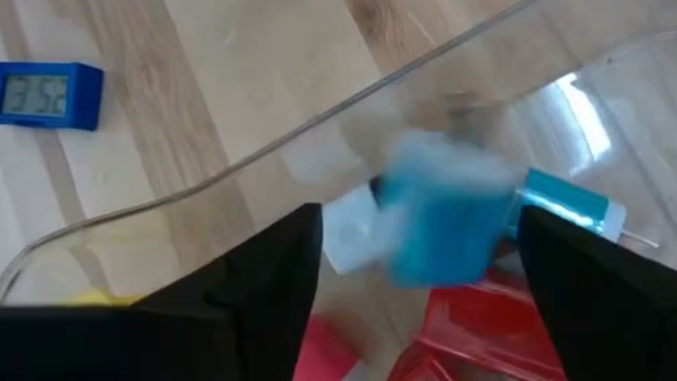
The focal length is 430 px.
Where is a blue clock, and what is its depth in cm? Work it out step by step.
Pixel: (41, 95)
Endpoints: (40, 126), (42, 63)
Size in the image = sqrt((42 - 40)^2 + (126 - 63)^2) = 63 px
Actual size: about 3.5 cm
Distance = focal length * actual size / size in the image = 430 * 3.5 / 63 = 23.9 cm
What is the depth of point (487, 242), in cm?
13.4
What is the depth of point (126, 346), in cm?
3.7
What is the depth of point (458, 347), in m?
0.14
